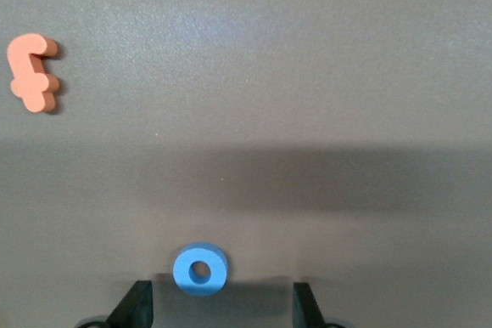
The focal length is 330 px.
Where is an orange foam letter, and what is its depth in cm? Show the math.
Position in the image: (34, 86)
Edge pixels: (31, 33), (35, 112)
Span in pixels = √((35 − 31)² + (112 − 33)²) = 79 px
True span ≈ 3.2 cm
Distance from the camera = focal length × true span ÷ span in pixels = 330 × 3.2 ÷ 79 = 13.4 cm
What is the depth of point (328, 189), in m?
0.147
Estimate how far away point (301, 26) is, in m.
0.134
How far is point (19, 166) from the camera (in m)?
0.152
